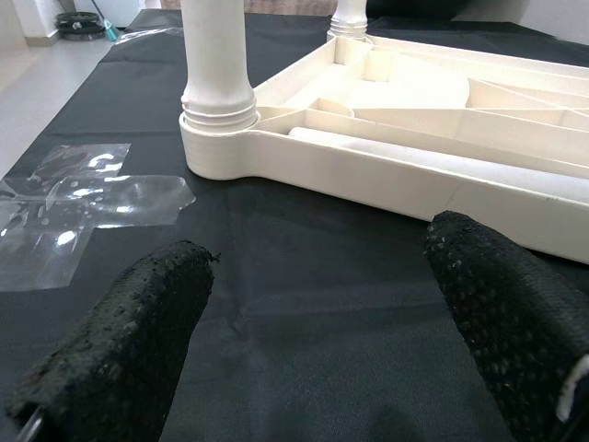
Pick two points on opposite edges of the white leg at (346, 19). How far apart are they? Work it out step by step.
True span: about 4.5 cm
Opposite edges: (331, 19), (366, 19)
Apparent span = 366 - 331 = 35 px
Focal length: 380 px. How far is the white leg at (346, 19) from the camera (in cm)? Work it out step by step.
Distance from the camera = focal length * true span / apparent span = 380 * 4.5 / 35 = 48.9 cm
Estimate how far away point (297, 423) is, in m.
0.147
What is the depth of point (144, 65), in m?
0.467
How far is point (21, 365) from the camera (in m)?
0.159
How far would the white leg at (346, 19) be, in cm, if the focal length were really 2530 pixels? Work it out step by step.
Distance from the camera = focal length * true span / apparent span = 2530 * 4.5 / 35 = 325.3 cm
